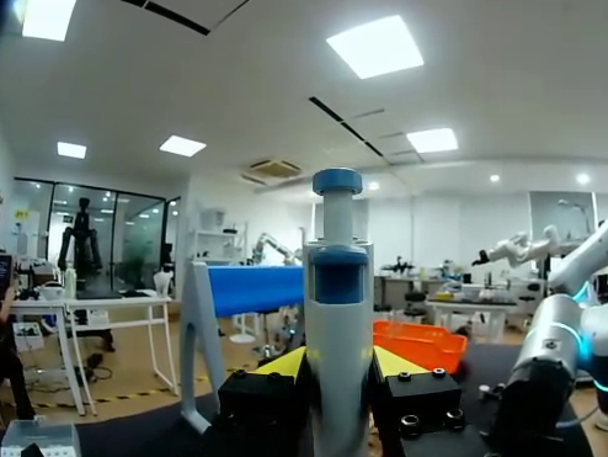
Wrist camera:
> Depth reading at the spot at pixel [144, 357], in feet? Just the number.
6.7
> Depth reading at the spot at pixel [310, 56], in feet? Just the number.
6.0
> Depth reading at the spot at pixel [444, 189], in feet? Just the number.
15.1
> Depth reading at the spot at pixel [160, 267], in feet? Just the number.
17.5
